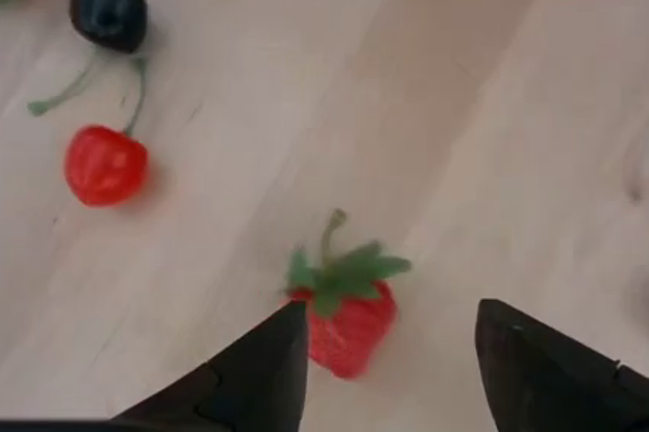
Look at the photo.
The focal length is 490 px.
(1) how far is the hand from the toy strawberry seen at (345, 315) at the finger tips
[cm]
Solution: about 2.3 centimetres
